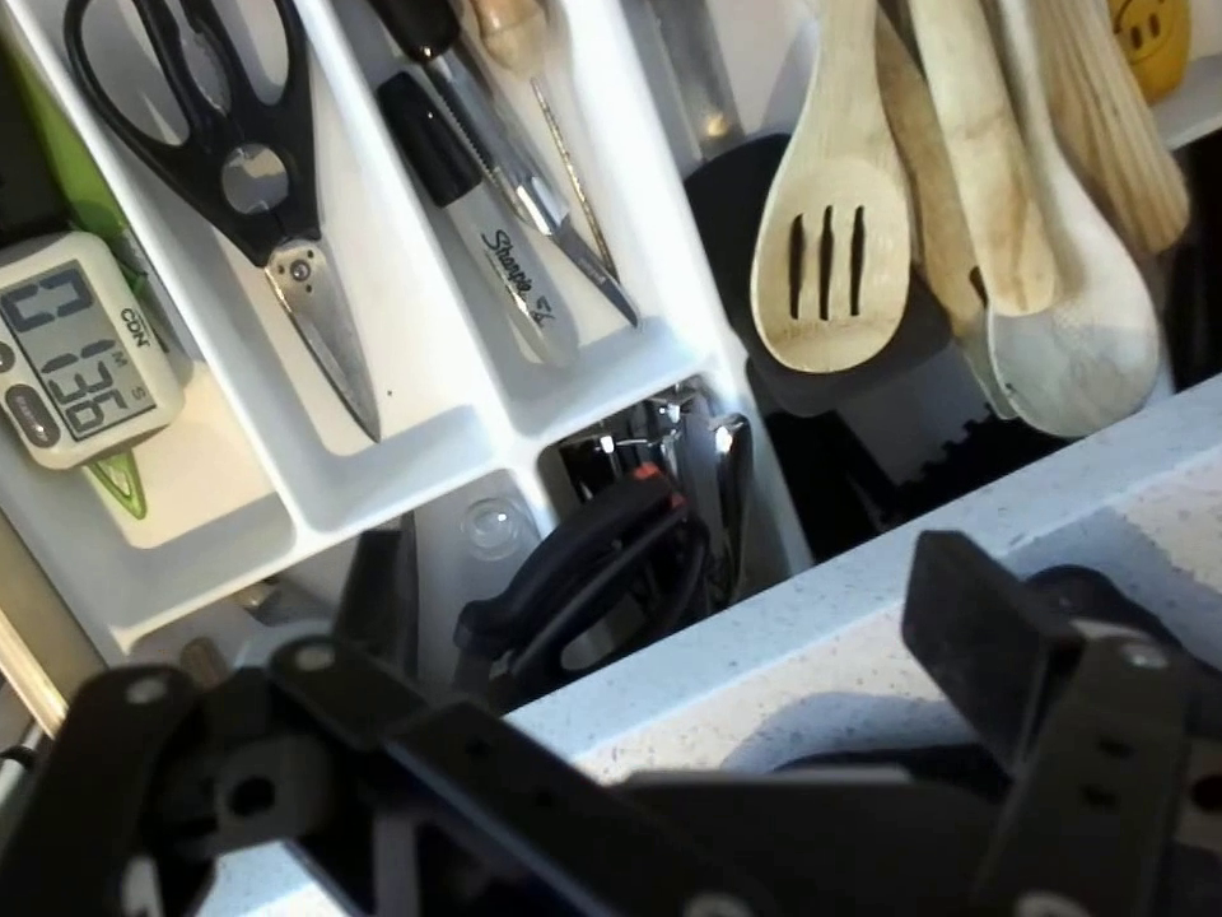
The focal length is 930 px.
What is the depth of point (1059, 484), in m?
0.318
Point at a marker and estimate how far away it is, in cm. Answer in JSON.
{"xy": [502, 243], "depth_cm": 38.3}
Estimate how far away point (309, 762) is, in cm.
11.4
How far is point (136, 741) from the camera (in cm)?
9.8
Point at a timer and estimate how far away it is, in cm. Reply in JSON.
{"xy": [65, 349], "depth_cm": 35.7}
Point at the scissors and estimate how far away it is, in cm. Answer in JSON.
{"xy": [253, 178], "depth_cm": 36.1}
